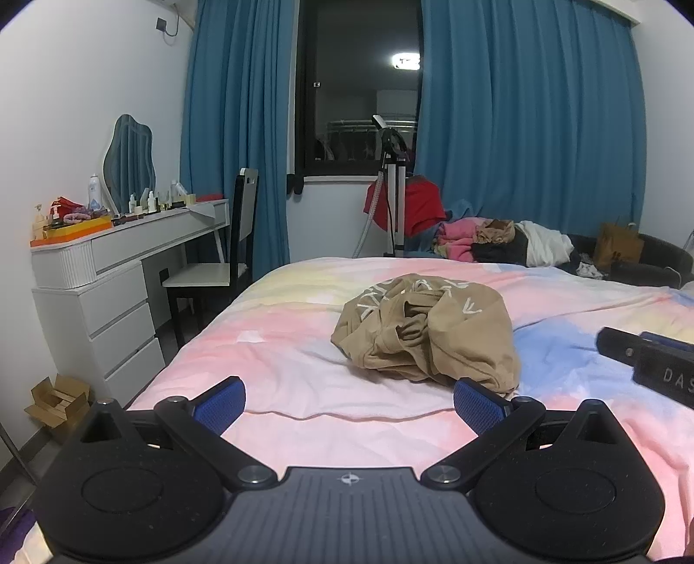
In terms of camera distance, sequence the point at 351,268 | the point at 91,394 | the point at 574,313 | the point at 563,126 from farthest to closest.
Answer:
the point at 563,126 > the point at 91,394 > the point at 351,268 > the point at 574,313

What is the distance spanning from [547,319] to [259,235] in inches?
66.13

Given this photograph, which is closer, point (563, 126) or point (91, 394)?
point (91, 394)

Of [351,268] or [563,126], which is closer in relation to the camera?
[351,268]

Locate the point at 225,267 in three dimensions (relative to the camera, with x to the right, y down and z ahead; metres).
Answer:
(-0.675, -0.190, 1.662)

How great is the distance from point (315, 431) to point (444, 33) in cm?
204.1

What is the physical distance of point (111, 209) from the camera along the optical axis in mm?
1230

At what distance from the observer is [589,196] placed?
5.038ft

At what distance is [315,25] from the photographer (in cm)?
154.8

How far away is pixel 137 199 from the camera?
4.631 ft

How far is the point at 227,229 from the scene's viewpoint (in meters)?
1.854

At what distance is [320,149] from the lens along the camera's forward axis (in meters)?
1.901

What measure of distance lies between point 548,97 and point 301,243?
5.933 ft

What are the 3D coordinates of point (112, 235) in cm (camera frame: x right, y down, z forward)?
(-86.0, -24.5, 92.5)

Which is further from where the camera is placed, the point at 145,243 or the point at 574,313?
the point at 145,243

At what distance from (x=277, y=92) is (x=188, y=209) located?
88.4 cm

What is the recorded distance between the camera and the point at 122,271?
987 millimetres

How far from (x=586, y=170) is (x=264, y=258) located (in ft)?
6.915

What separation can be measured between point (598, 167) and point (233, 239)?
217.3 cm

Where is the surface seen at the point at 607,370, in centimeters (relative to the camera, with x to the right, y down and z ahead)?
(42.8, 11.3, 40.4)

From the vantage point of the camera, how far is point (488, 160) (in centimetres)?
158.4

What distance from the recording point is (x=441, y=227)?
159.5 cm

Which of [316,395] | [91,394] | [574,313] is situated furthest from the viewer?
[91,394]
